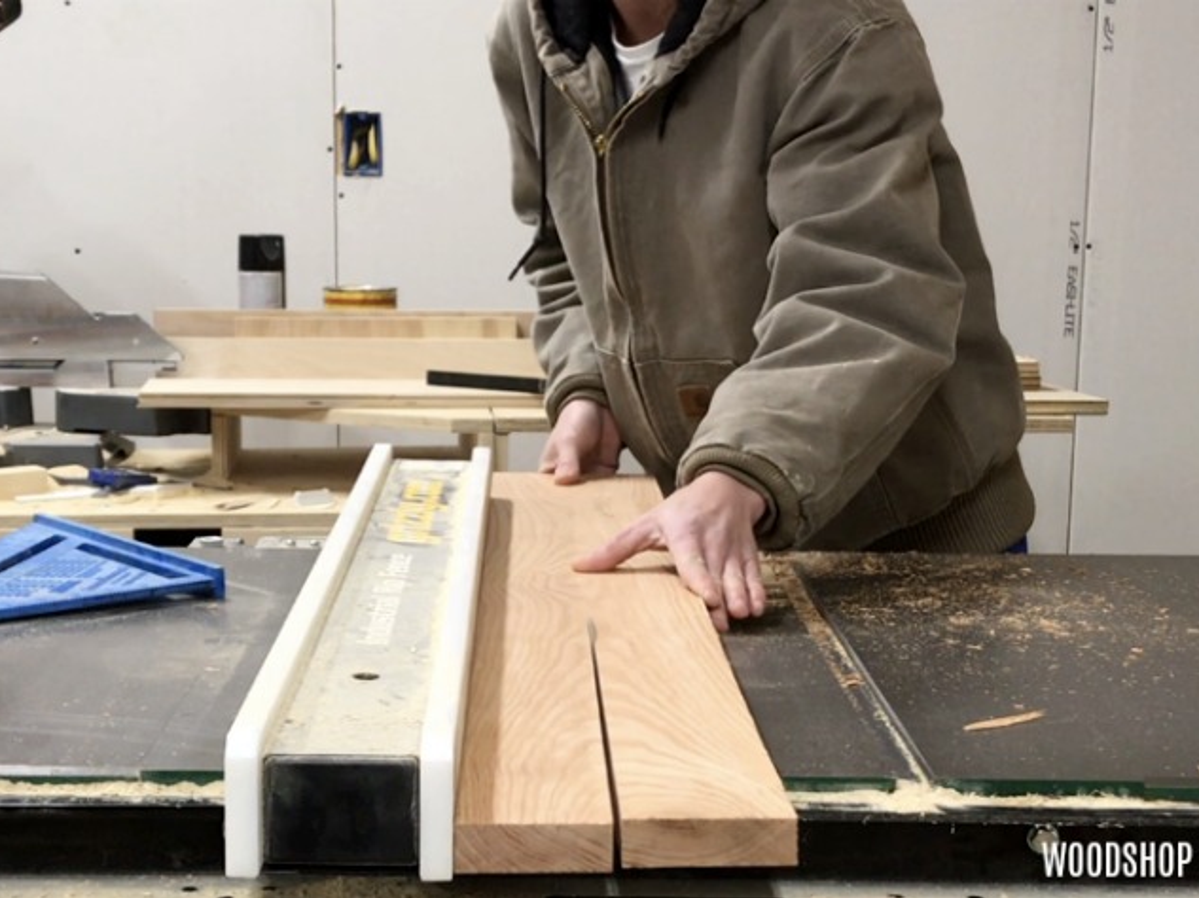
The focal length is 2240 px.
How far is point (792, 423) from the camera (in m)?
1.804
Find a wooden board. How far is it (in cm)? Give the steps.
Location: (637, 682)
Edges: (508, 474), (671, 864)
Size in pixels = √((671 - 508)² + (864 - 474)²) = 423 px
Real size ≈ 28.0 cm
Depth = focal length · real size / size in pixels = 2240 · 28.0 / 423 = 148.3 cm
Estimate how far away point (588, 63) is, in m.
2.109
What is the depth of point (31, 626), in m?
1.676
